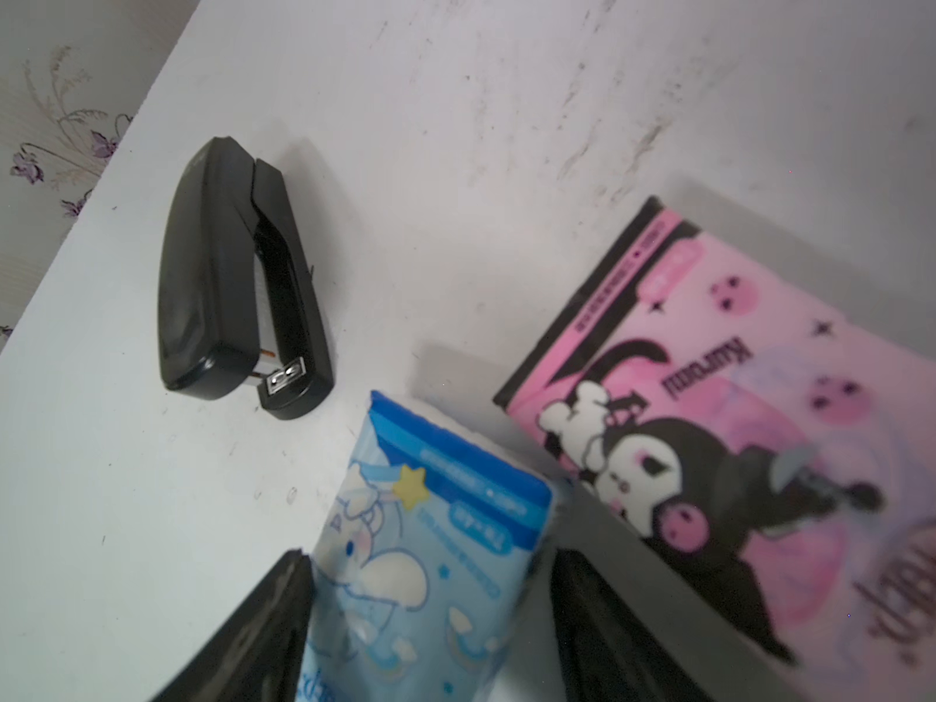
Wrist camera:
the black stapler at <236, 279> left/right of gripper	left
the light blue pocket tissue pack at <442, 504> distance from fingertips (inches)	1.0
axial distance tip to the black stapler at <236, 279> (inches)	2.0
